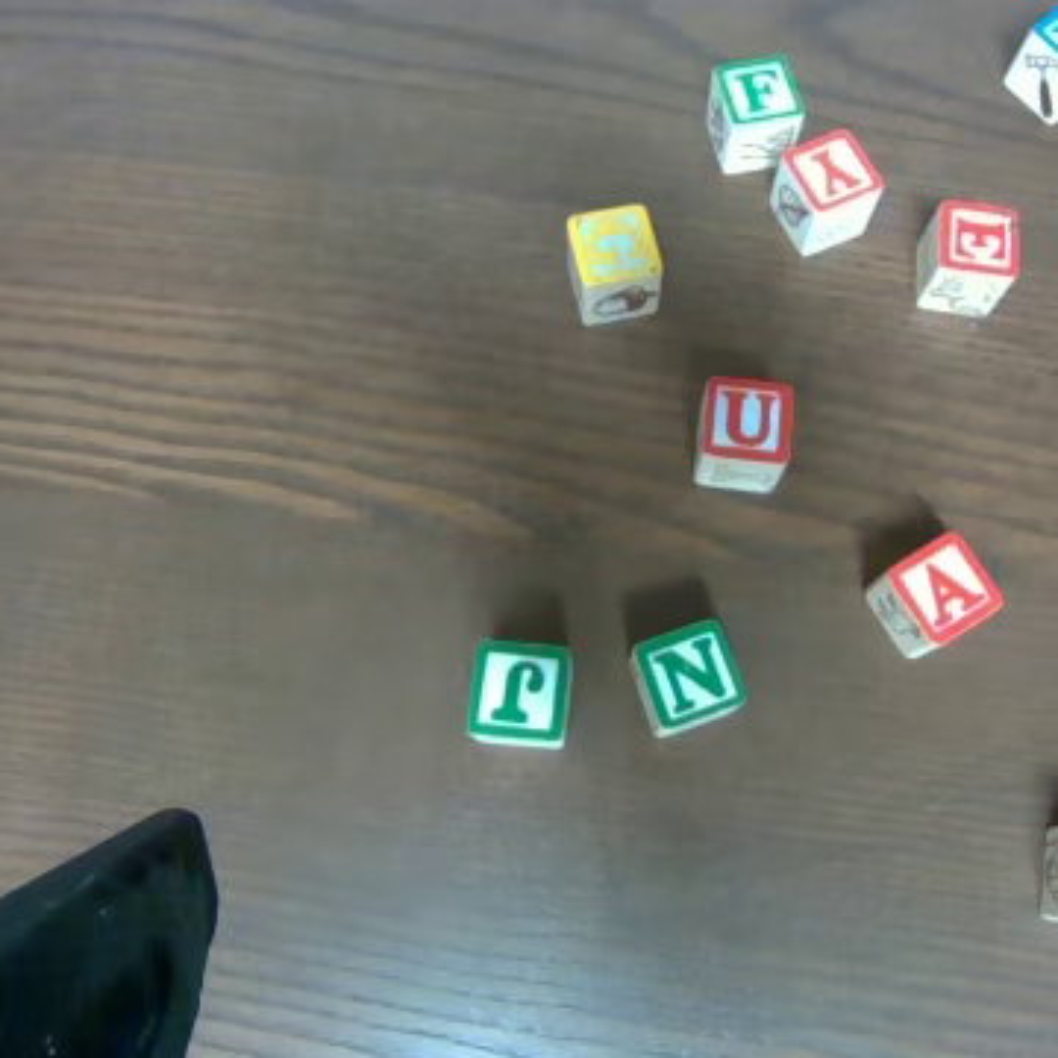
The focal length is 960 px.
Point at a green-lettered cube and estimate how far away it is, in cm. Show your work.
Position in the image: (521, 677)
Edges: (515, 745), (525, 646)
Size in pixels = √((525 - 515)² + (745 - 646)²) = 100 px
Real size ≈ 3.1 cm
Distance = focal length × real size / size in pixels = 960 × 3.1 / 100 = 29.8 cm
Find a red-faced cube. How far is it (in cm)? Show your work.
Position in the image: (933, 598)
Edges: (884, 629), (980, 566)
Size in pixels = √((980 - 884)² + (629 - 566)²) = 115 px
Real size ≈ 3.9 cm
Distance = focal length × real size / size in pixels = 960 × 3.9 / 115 = 32.6 cm
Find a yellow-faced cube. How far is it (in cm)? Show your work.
Position in the image: (612, 233)
Edges: (604, 209), (626, 318)
Size in pixels = √((626 - 604)² + (318 - 209)²) = 111 px
Real size ≈ 4.1 cm
Distance = focal length × real size / size in pixels = 960 × 4.1 / 111 = 35.5 cm
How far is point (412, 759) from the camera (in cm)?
32.2
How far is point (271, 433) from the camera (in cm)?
35.4
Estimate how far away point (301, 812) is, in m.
0.316
